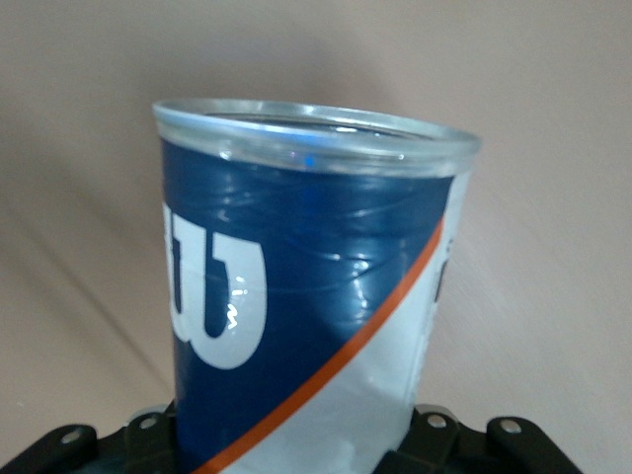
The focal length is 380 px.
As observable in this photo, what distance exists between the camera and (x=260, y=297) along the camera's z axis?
97 millimetres

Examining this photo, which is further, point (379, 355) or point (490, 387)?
point (490, 387)

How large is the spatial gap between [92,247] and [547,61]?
264 millimetres

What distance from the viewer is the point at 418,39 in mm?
185

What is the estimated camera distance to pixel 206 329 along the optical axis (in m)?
0.101

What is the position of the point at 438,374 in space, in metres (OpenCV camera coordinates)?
(0.071, 0.080, 0.224)

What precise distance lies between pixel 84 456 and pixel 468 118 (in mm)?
202

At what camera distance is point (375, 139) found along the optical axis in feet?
0.353

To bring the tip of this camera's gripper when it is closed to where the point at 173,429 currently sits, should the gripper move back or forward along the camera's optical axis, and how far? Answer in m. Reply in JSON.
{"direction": "back", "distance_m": 0.054}

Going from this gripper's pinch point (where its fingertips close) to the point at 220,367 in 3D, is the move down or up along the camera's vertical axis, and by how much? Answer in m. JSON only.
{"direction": "up", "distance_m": 0.026}

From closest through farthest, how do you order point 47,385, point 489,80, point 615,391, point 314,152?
point 314,152 → point 489,80 → point 615,391 → point 47,385

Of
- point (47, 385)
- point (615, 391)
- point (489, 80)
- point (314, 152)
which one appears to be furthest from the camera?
point (47, 385)

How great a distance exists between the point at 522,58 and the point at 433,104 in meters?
0.046

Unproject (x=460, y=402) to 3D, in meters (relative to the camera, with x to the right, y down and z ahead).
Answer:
(0.085, 0.098, 0.226)

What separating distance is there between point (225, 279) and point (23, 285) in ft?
0.689

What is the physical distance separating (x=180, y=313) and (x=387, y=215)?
64mm

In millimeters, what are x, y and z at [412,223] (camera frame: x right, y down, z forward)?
(27, -4, 112)

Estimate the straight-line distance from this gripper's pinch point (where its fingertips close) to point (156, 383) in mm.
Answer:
125

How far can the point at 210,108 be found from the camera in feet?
0.547

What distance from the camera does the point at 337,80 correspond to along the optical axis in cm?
19.3

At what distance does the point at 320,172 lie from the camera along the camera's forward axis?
0.318ft

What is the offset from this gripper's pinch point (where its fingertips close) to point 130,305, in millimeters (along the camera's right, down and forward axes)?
(-103, -19, 67)

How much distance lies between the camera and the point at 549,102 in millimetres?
186

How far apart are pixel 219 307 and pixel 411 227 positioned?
0.058m

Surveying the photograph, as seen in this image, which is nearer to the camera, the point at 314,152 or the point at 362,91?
the point at 314,152

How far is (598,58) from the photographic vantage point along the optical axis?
18.0 centimetres

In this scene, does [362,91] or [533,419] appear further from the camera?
[533,419]
